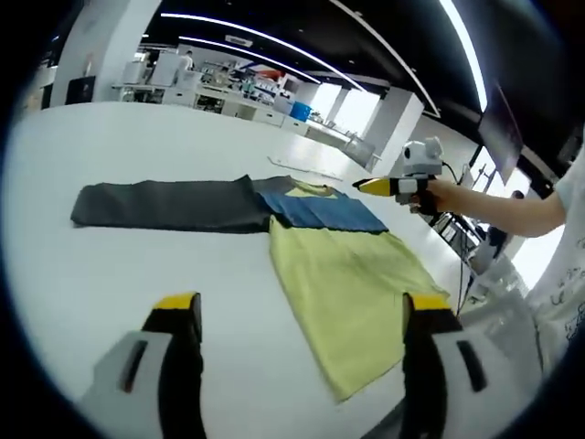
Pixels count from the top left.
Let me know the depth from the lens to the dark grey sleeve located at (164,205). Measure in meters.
Roughly 0.22 m.
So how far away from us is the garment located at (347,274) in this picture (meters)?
Roughly 0.27 m.
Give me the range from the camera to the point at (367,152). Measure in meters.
Roughly 2.87 m.
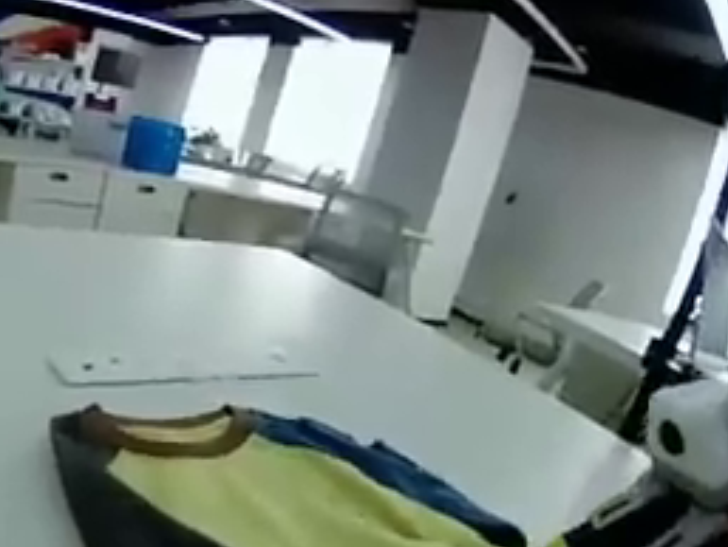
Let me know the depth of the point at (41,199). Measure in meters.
Roughly 2.15 m.
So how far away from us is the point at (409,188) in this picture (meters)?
Roughly 4.82 m.
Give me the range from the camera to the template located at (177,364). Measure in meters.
Roughly 0.56 m.
